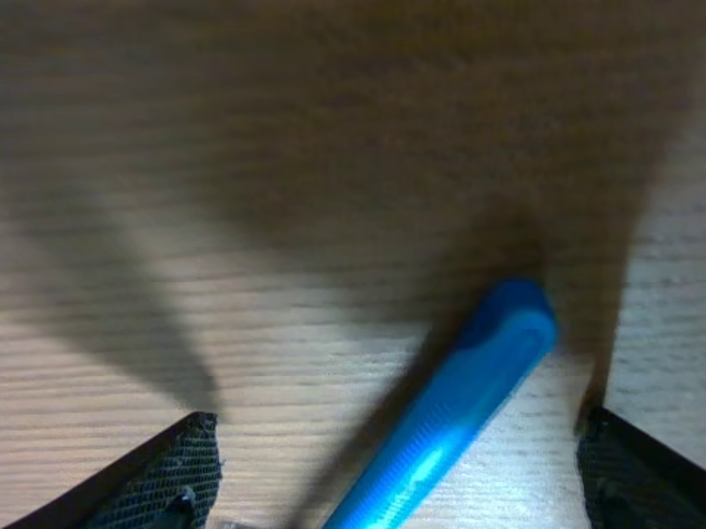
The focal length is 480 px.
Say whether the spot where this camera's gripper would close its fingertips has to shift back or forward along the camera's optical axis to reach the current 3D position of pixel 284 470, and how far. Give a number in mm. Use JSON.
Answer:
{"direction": "forward", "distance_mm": 21}

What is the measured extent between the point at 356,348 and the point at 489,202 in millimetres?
38

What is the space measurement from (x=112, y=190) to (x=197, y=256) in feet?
0.054

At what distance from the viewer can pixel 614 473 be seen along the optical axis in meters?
0.077

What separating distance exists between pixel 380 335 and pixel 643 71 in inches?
2.29

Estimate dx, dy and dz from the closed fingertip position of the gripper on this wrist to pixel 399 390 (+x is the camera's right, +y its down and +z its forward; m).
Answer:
(0.003, -0.009, 0.001)

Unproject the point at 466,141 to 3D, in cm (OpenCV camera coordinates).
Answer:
(1.6, -1.7, 6.6)

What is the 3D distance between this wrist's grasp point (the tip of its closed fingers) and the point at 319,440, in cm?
1.9

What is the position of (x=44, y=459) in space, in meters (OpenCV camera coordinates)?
(-0.077, 0.049, 0.124)

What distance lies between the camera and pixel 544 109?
62mm

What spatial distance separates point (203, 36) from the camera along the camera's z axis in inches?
2.48

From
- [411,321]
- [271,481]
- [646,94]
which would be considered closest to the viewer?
[646,94]

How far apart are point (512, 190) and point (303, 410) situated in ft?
0.209

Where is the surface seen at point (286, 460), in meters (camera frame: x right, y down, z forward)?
(-0.016, 0.046, 0.113)

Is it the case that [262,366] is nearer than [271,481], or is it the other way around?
[262,366]

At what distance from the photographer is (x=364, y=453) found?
0.109 m

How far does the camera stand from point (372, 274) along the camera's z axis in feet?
0.264

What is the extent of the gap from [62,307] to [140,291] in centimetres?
1.7

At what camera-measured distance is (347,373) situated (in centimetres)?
9.5

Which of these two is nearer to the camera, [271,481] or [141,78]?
[141,78]

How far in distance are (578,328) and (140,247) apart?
77 mm

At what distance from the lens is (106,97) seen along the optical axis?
0.227 ft

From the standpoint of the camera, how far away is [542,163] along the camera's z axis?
6.6 centimetres

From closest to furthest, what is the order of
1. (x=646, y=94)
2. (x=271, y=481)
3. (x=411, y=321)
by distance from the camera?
(x=646, y=94) < (x=411, y=321) < (x=271, y=481)

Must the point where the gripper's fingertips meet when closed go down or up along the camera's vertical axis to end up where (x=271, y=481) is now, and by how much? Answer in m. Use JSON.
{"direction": "down", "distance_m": 0.020}

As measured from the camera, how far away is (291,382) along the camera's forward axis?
98 millimetres

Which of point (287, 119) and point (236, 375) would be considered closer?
point (287, 119)
